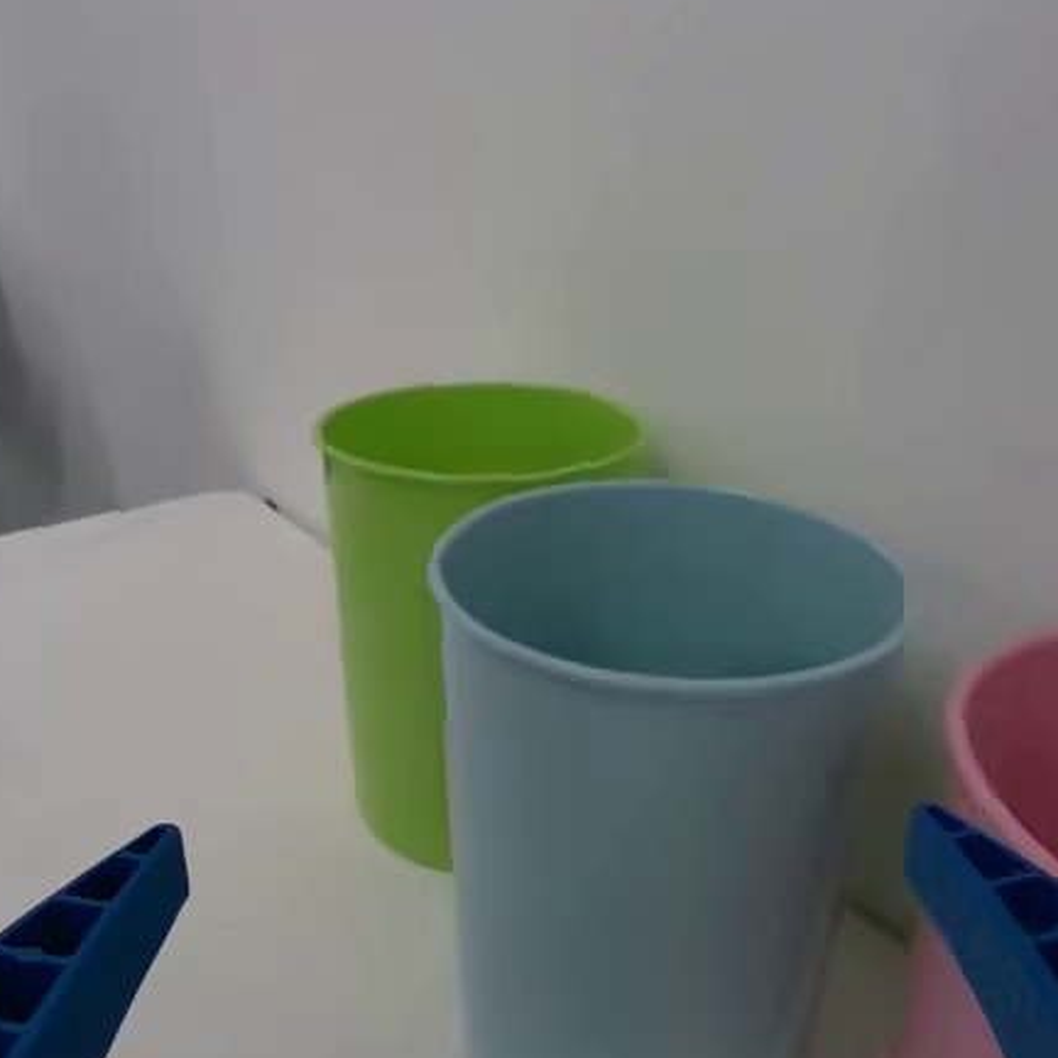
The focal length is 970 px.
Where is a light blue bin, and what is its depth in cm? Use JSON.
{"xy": [650, 750], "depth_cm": 26.8}
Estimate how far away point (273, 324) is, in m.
0.830
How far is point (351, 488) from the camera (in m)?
0.432
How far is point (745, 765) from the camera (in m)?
0.269
